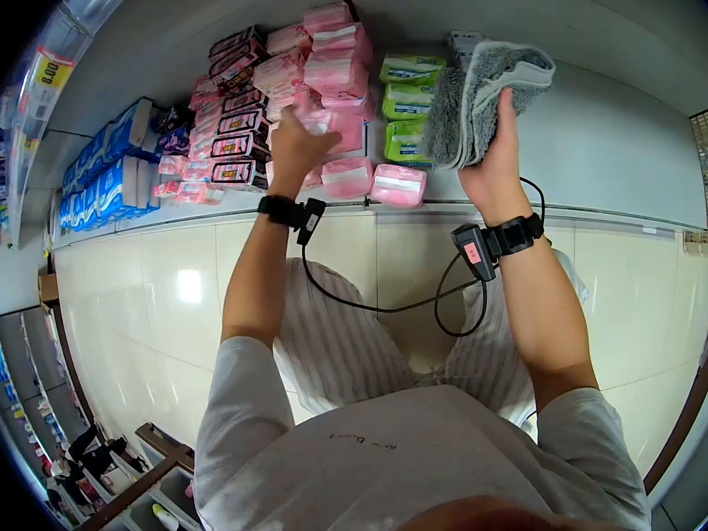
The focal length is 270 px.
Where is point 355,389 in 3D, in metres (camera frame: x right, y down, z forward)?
(-0.001, 0.204, 0.417)

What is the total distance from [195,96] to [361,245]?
686 mm

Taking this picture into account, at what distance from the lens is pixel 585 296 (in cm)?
31.0

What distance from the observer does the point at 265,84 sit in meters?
0.45

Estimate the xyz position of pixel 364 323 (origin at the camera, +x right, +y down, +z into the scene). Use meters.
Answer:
(0.016, 0.096, 0.443)

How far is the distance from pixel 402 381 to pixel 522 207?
1.221ft

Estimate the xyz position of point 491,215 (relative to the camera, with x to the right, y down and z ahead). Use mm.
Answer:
(153, -56, 274)

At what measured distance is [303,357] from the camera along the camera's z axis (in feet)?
1.30

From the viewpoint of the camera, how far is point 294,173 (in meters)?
0.36

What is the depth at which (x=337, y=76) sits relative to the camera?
1.204 ft

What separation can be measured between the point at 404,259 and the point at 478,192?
465mm

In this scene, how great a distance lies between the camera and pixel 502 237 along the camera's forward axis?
10.63 inches

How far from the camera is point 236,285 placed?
348 mm

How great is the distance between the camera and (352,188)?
474 mm

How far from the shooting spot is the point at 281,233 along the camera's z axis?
371 mm
